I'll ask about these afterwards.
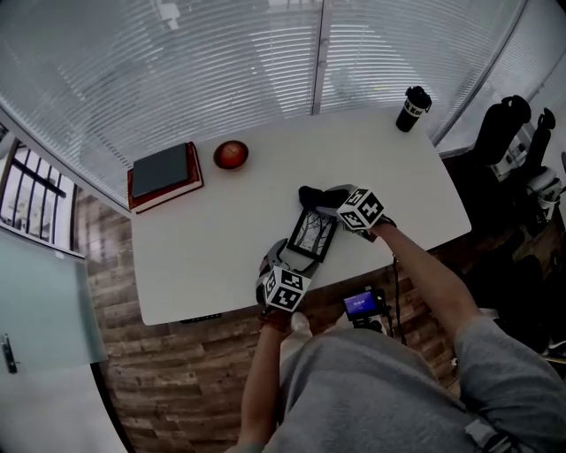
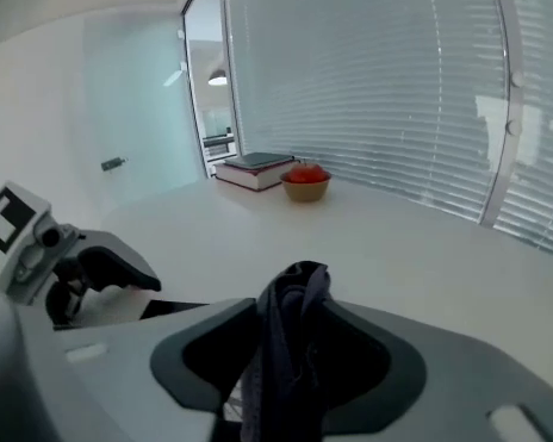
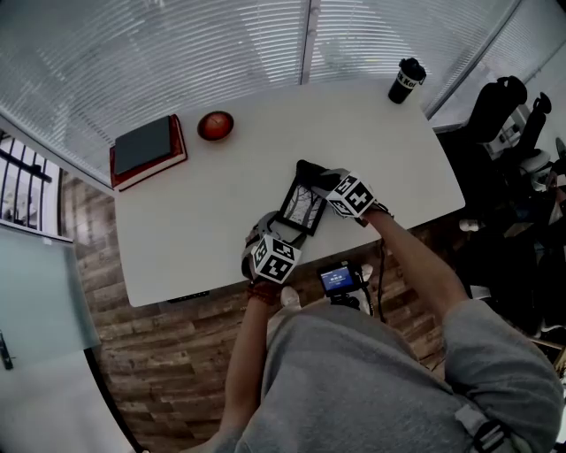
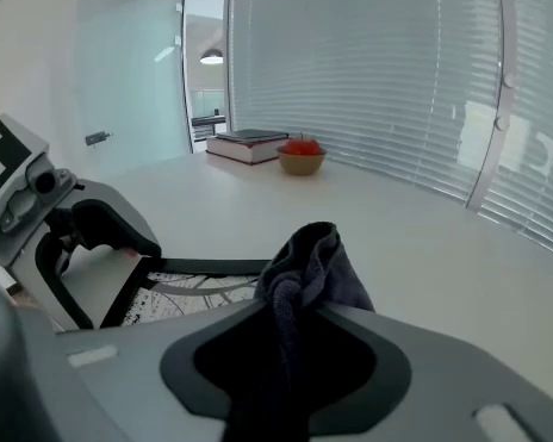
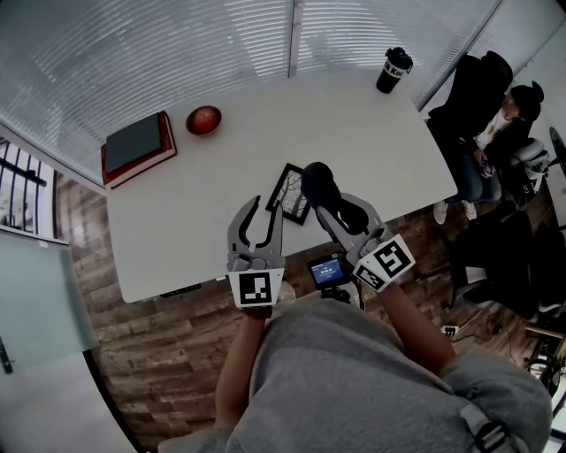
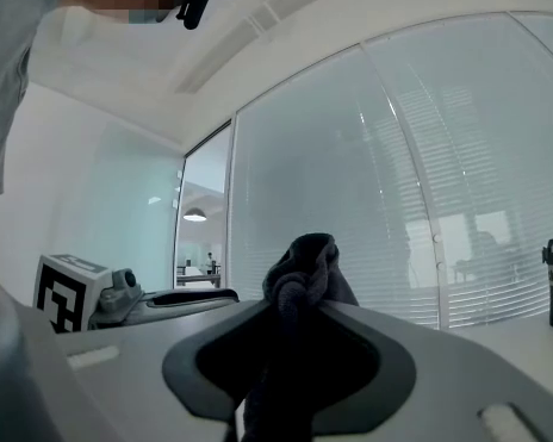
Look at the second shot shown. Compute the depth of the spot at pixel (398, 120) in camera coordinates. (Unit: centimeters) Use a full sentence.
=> From the lens, the spot at pixel (398, 120) is about 34.8 cm away.
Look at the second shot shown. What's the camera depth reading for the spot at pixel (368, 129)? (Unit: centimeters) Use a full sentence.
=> Looking through the camera, the spot at pixel (368, 129) is about 42.0 cm away.
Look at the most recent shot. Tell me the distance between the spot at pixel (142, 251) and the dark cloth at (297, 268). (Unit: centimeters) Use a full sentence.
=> In the real scene, the spot at pixel (142, 251) and the dark cloth at (297, 268) are separated by 193.3 cm, point to point.
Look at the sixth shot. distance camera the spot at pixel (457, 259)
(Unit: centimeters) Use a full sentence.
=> In camera coordinates, the spot at pixel (457, 259) has a depth of 42.0 cm.
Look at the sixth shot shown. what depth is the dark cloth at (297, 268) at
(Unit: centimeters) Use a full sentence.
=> The dark cloth at (297, 268) lies at roughly 10.7 cm from the camera.
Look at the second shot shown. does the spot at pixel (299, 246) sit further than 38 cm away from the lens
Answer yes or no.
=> no
